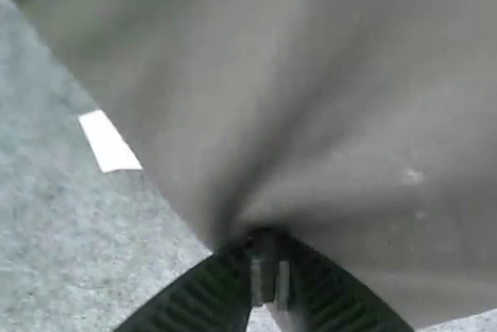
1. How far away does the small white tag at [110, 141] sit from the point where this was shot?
About 12.4 centimeters from the camera.
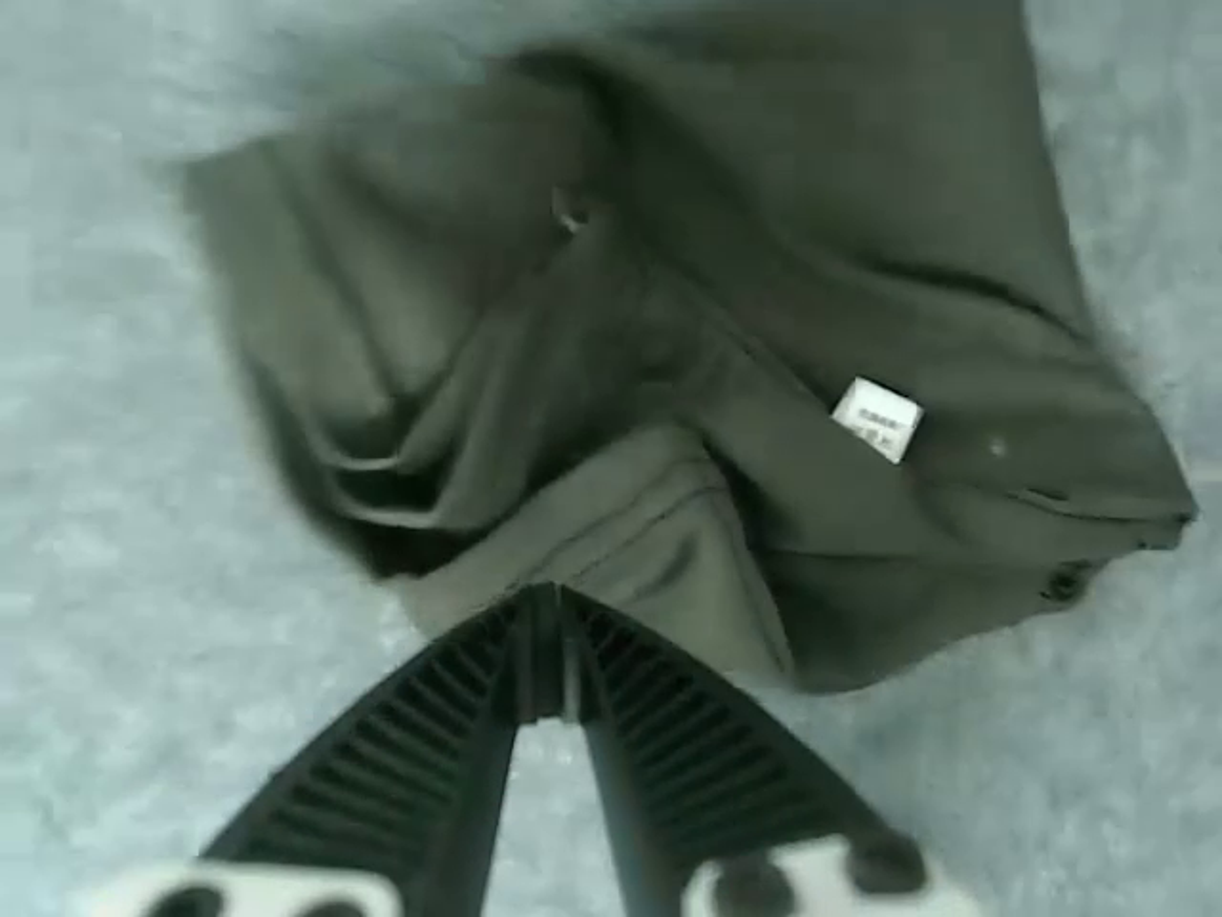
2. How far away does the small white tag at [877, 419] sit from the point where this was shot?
About 17.5 centimeters from the camera.
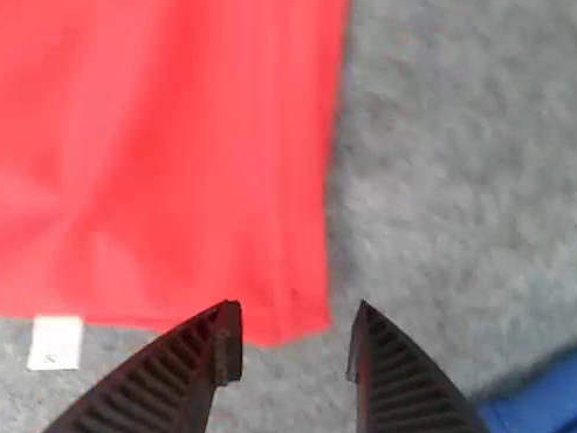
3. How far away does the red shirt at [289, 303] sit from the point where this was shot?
About 18.0 centimeters from the camera.
